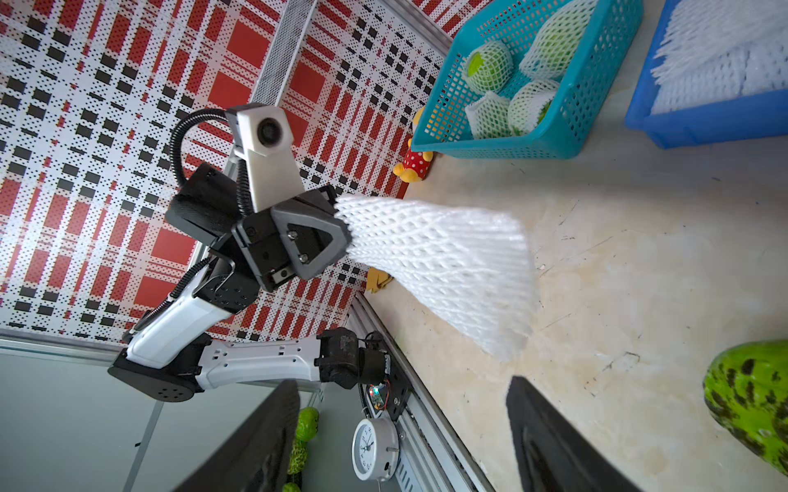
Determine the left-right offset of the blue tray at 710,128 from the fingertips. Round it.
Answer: right 27 centimetres
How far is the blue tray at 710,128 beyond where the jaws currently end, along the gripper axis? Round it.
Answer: about 19 centimetres
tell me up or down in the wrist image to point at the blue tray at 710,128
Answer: up
